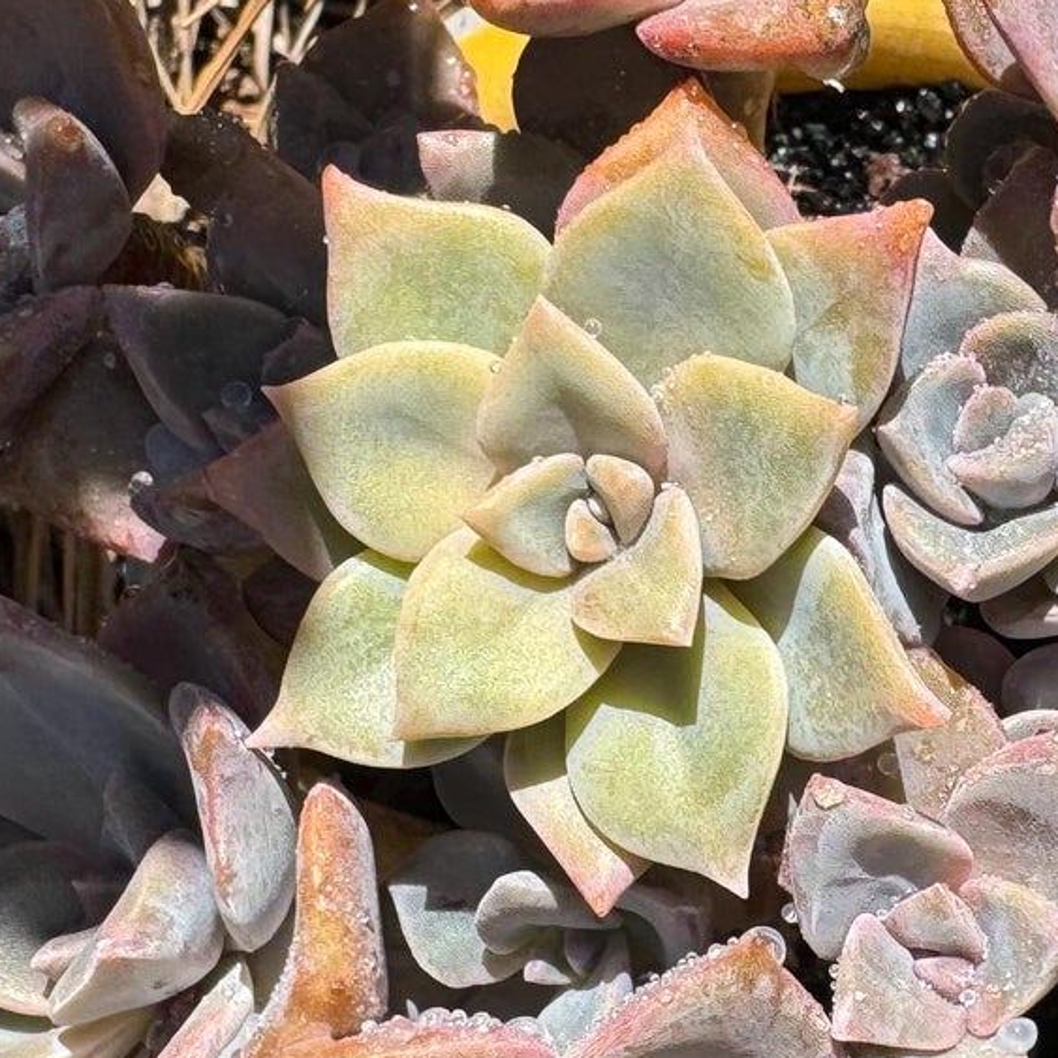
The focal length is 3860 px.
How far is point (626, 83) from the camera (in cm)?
23.3
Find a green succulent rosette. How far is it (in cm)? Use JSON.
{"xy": [600, 493], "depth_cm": 20.9}
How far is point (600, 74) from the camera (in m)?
0.232
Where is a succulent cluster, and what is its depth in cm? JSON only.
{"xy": [664, 637], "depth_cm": 20.3}
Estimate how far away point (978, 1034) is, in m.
0.210
